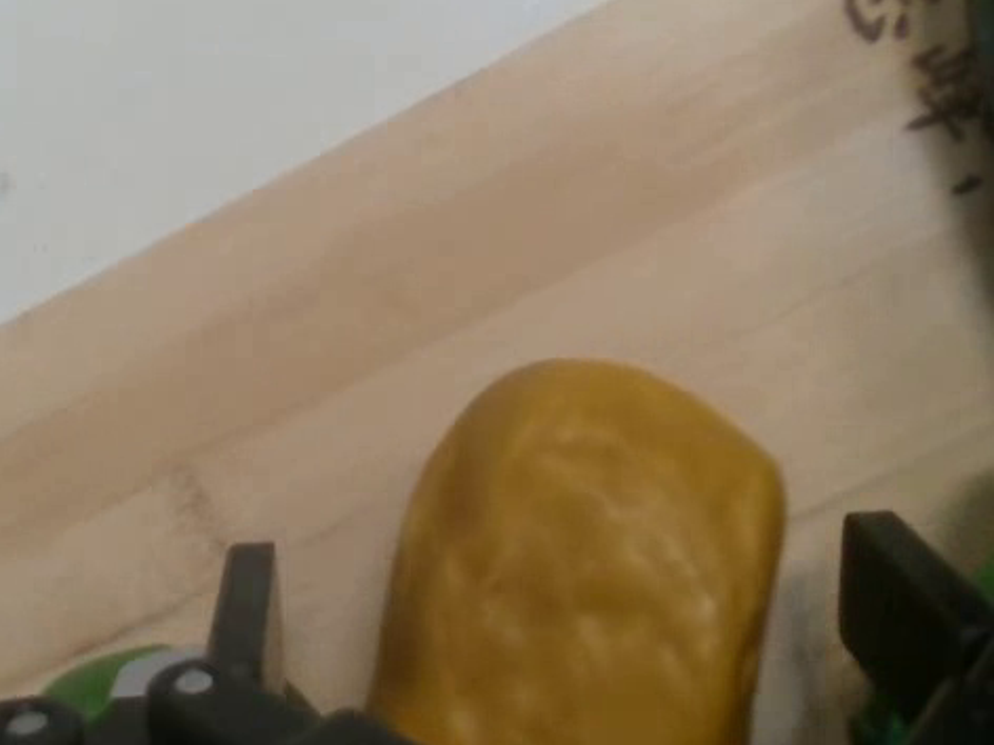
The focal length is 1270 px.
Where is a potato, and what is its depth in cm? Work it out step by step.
Position in the image: (584, 558)
Edge pixels: (397, 546), (769, 610)
Span in the image = sqrt((769 - 397)^2 + (610 - 546)^2) = 377 px
Real span: about 5.7 cm
Distance = focal length * real span / span in the image = 1270 * 5.7 / 377 = 19.2 cm
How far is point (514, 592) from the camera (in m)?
0.19
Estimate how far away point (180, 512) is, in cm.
25.1
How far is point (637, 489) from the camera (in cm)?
19.4
